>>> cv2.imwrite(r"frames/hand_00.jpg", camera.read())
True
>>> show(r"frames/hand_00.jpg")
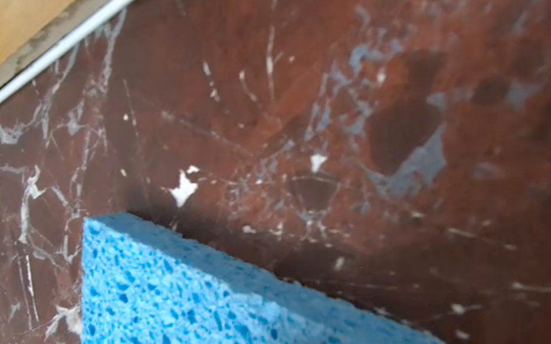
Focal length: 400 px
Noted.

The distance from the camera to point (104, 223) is 13 centimetres.
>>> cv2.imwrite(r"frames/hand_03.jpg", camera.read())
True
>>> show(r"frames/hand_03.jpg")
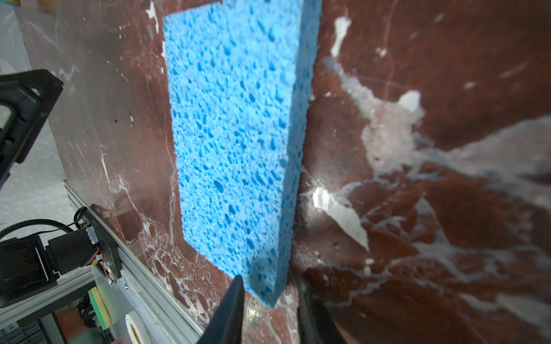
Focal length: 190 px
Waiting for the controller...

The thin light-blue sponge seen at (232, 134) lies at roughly 8 centimetres from the camera.
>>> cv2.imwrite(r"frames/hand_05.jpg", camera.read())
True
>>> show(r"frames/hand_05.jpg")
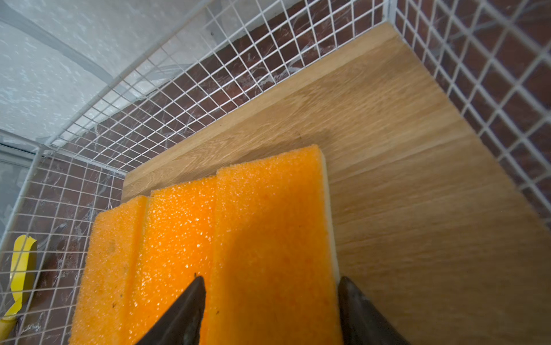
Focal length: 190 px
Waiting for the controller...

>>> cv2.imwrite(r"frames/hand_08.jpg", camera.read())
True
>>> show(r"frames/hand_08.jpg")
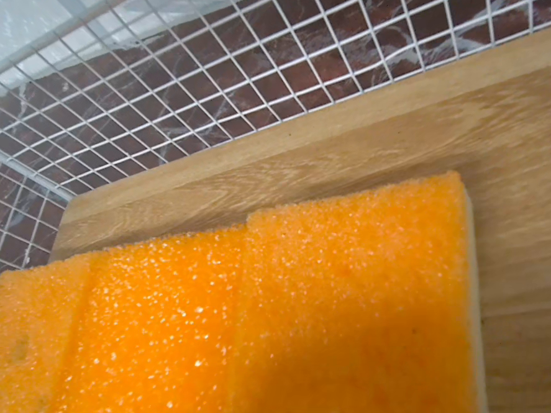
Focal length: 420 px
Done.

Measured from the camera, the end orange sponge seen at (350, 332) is 11 centimetres away.
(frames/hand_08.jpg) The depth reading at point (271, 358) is 12 centimetres.
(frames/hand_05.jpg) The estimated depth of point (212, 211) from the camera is 12 centimetres.
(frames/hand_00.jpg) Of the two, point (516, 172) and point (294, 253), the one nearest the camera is point (516, 172).
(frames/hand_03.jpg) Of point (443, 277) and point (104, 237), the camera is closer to point (443, 277).
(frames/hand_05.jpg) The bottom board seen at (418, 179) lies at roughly 10 centimetres from the camera.
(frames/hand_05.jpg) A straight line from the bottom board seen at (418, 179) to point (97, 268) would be 24 centimetres long.
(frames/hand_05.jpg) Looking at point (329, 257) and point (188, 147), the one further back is point (188, 147).
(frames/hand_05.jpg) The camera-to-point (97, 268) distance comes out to 16 centimetres.
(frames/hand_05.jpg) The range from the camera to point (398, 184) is 10 centimetres.
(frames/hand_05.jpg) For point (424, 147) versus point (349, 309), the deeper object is point (424, 147).
